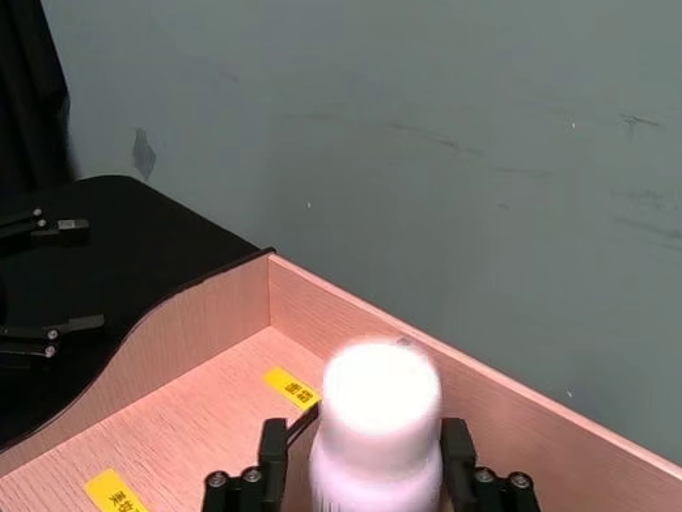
In this picture, how far from the camera is point x=159, y=190? Answer in cm. approx. 74.3cm
Guess how far point x=104, y=67 is from the lens. Answer in cm. approx. 73.1cm
If I drew a straight line from point x=566, y=474 to point x=275, y=177, how long would it be? Answer in cm. approx. 41.1cm
camera to point x=275, y=177 longer than camera to point x=666, y=151? Answer yes or no. yes
How much distance separates the camera from point x=566, y=474? Answer in cm. approx. 21.9cm
Please give distance of point x=666, y=151 from point x=543, y=438. Answer in cm. approx. 18.6cm
